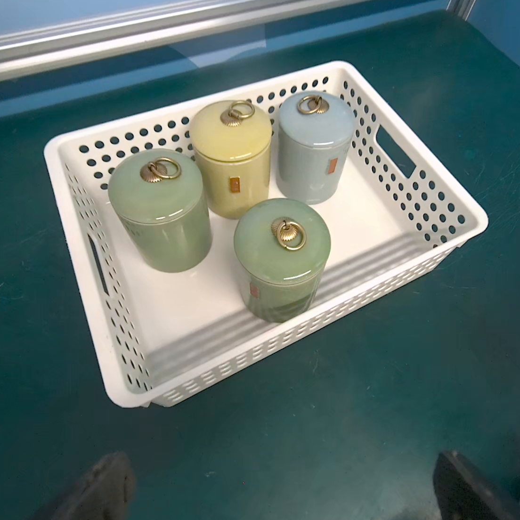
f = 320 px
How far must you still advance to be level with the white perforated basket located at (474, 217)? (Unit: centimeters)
22 cm
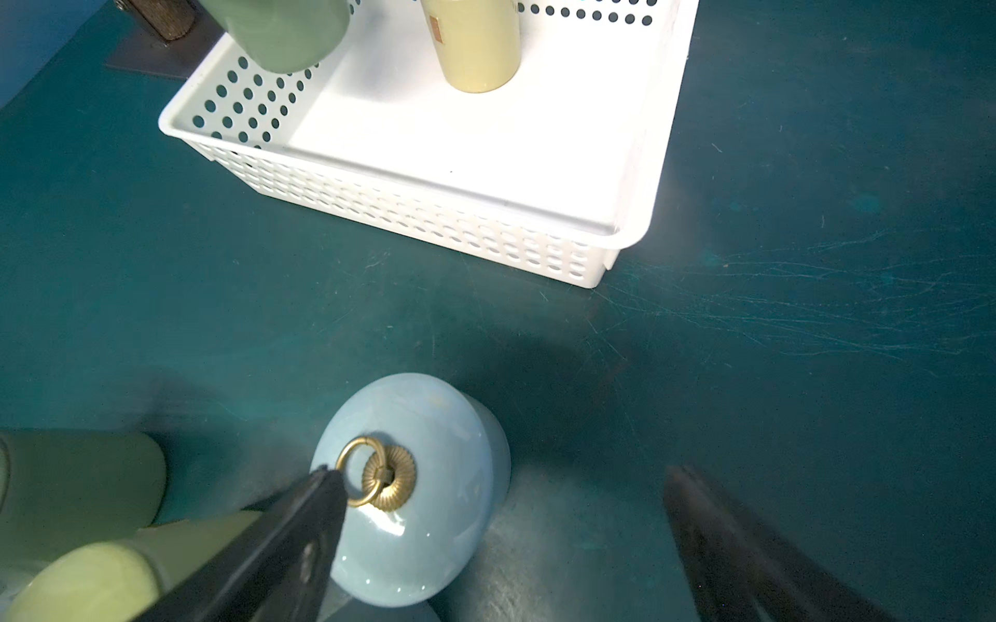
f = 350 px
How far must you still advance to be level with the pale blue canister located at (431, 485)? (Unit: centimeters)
3 cm
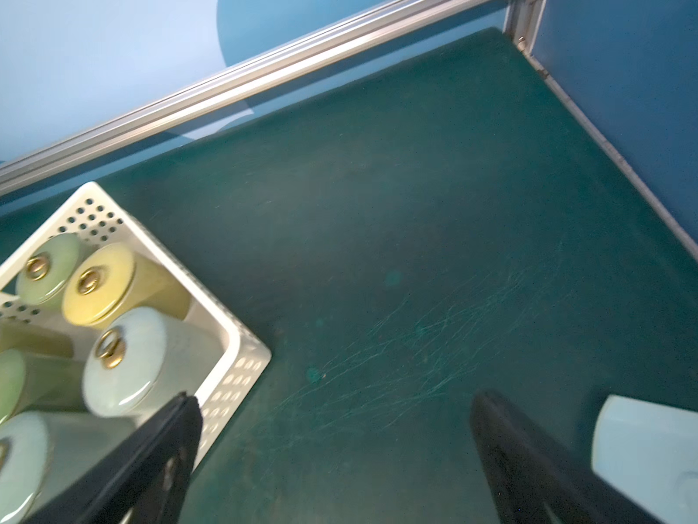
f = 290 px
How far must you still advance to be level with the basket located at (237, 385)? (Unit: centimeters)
12 cm
